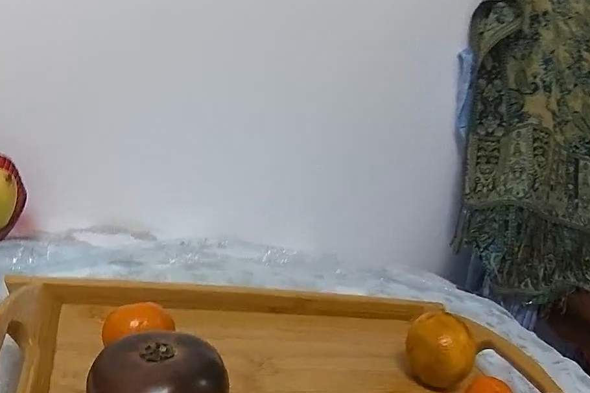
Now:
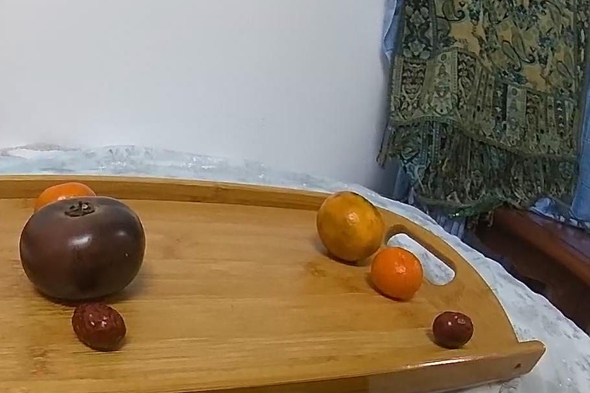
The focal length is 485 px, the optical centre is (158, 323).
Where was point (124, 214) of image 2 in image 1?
[205, 357]
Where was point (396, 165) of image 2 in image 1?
[470, 251]
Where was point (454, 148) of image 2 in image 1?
[530, 233]
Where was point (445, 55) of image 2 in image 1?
[520, 132]
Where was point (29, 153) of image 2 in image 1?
[95, 238]
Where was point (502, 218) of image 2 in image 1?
[575, 304]
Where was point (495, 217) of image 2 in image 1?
[568, 303]
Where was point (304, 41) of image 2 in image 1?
[379, 120]
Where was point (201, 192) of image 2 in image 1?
[282, 303]
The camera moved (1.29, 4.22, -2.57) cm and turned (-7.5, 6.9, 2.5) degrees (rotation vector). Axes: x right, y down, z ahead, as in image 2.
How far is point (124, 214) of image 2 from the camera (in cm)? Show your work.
In image 1: (205, 357)
Lens distortion: small
Corrected for the turn = (205, 357) rotated by (7.5, -6.9, -2.5) degrees = (146, 293)
Disparity in y = 293 - 214 = 79 px
Pixels from centre = 293 - 323 = -30 px
Depth = (focal length × move down - pixels from centre × move ahead) / disparity = (485 × 4.22 - (-30) × (-2.57)) / 79 = (2046.7 - 77.1) / 79 = 1969.6 / 79 = 24.9 cm
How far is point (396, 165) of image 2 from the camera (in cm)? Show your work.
In image 1: (470, 251)
Lens distortion: too large to triangulate
Estimated depth ≈ 69.3 cm
